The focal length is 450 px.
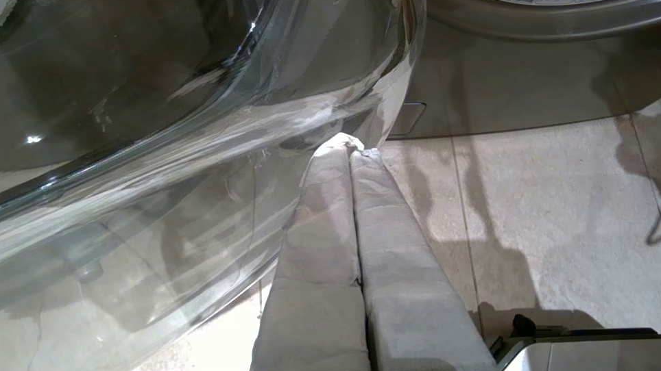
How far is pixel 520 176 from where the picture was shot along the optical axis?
766 mm

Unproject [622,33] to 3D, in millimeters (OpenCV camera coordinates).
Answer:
(324, -170, 507)

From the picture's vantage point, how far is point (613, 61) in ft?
1.903

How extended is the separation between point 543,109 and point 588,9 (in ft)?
0.737

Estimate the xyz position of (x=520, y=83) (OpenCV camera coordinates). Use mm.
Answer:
(251, -135, 602)

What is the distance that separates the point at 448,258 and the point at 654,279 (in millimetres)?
329

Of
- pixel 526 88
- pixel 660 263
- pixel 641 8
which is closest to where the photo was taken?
pixel 641 8

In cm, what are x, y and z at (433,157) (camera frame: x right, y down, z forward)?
(17.2, -4.8, 76.6)

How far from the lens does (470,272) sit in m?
0.711

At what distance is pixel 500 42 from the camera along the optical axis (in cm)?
49.7

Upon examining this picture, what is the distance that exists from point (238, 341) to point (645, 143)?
2.519 ft

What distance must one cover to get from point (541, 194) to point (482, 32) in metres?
0.384

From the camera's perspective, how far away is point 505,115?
0.709m

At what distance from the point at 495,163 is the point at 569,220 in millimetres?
148

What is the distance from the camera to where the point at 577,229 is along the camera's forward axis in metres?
0.745

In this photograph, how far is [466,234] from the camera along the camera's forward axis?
729mm

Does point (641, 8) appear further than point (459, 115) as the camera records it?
No

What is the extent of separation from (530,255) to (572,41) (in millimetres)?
353

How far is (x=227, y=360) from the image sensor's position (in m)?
0.642

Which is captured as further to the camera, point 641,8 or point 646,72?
point 646,72

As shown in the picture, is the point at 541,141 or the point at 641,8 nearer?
the point at 641,8

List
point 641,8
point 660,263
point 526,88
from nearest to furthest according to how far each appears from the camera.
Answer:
point 641,8 < point 526,88 < point 660,263

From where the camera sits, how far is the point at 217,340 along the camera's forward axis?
650 millimetres
